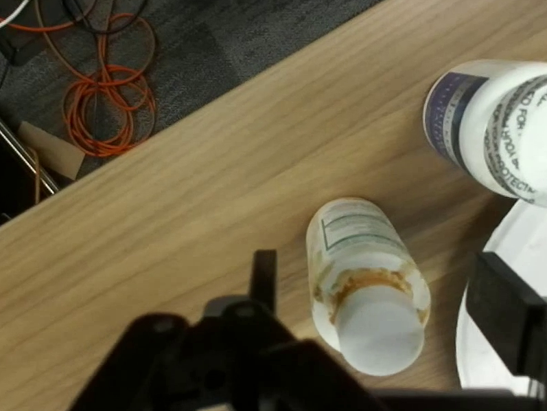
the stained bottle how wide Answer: The width of the stained bottle is 0.040 m.
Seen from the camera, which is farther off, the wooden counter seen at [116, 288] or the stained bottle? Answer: Checking the wooden counter against the stained bottle, the farther from the camera turns out to be the wooden counter.
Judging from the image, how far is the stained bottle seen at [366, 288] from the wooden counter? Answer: The direct distance between the stained bottle and the wooden counter works out to 0.152 m.
